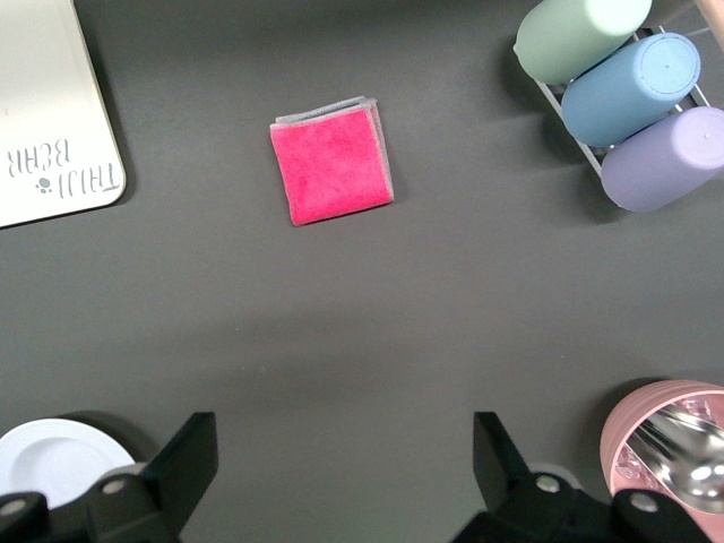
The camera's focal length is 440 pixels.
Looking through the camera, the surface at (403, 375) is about 55.7 cm away.
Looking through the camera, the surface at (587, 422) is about 55.5 cm away.
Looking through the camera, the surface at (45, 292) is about 55.9 cm away.
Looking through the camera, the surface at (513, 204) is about 50.7 cm away.
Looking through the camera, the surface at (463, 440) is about 57.1 cm away.
